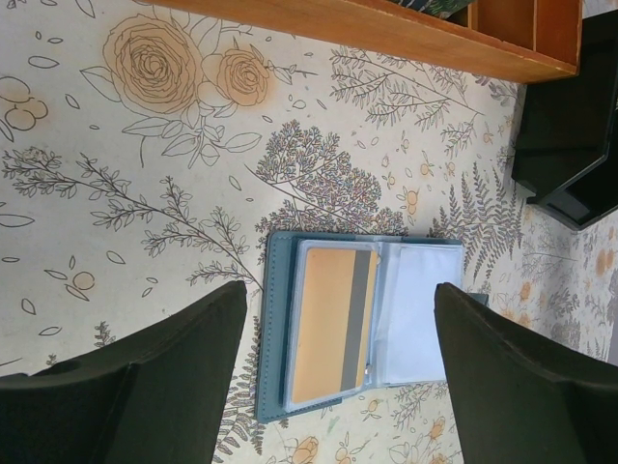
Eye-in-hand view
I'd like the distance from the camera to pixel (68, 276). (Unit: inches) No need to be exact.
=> It's 7 in away.
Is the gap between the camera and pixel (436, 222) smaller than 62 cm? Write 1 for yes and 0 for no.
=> 1
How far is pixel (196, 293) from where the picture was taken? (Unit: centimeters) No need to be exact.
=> That's 20 cm.
